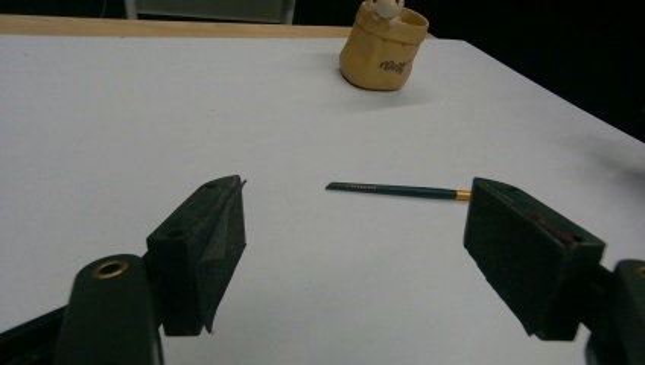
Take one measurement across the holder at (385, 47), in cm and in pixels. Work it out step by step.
True size ≈ 7.4 cm
Edge pixels: (352, 32), (414, 57)
Size in the image = √((414 - 352)² + (57 - 32)²) = 67 px
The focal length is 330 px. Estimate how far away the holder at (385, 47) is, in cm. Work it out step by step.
Distance = focal length × true size / size in the image = 330 × 7.4 / 67 = 36.4 cm
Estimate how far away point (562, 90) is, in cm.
62.2
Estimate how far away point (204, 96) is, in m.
0.296
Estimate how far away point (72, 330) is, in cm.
5.0
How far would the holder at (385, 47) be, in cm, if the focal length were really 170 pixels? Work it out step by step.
Distance = focal length × true size / size in the image = 170 × 7.4 / 67 = 18.8 cm
